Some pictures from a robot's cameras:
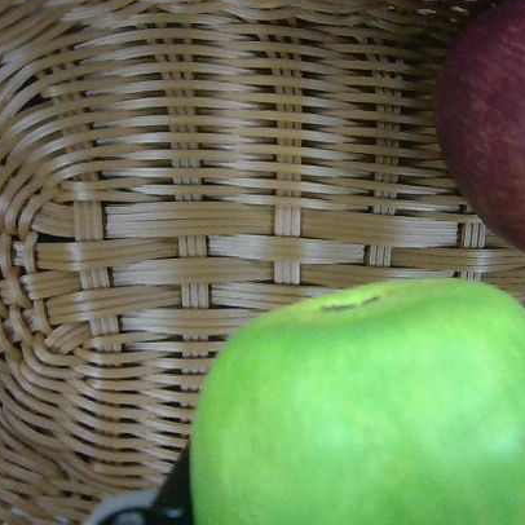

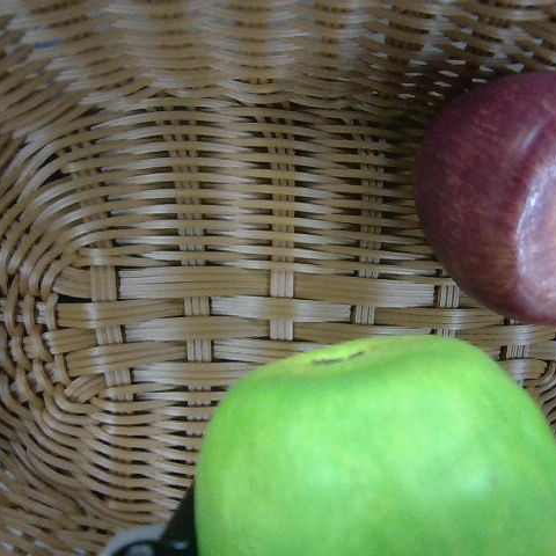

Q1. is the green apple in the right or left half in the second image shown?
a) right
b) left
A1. a) right

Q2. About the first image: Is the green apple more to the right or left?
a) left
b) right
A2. b) right

